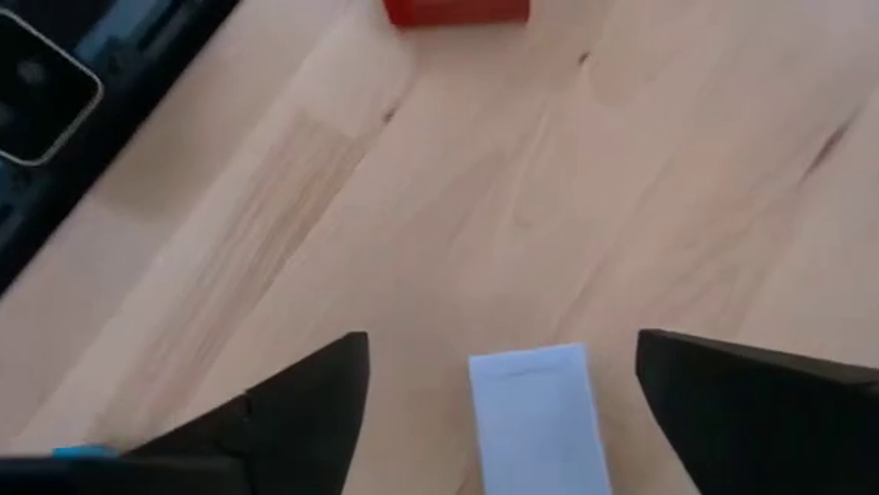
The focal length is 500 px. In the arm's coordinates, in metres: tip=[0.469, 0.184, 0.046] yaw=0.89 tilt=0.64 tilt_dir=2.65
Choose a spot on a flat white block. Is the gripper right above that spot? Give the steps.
Flat white block: at (543, 439)
Spot straight below the gripper: (516, 369)
Offset right in the picture ≈ 0.008 m
Offset up in the picture ≈ -0.019 m
Picture right, in the arm's axes = (cos(yaw), sin(yaw)) = (cos(0.89), sin(0.89)) = (0.629, 0.777)
Picture up, in the arm's axes = (-sin(yaw), cos(yaw)) = (-0.777, 0.629)
Move = offset right * picture right + offset up * picture up = 0.008 * (0.629, 0.777) + (-0.019) * (-0.777, 0.629) = (0.020, -0.006) m
Goal = tip + move = (0.469, 0.184) + (0.020, -0.006) = (0.489, 0.178) m
Distance to move = sqrt(0.020^2 + (-0.006)^2) = 0.021 m
Lined up (within 0.02 m)? 0.021 >= 0.02, so no
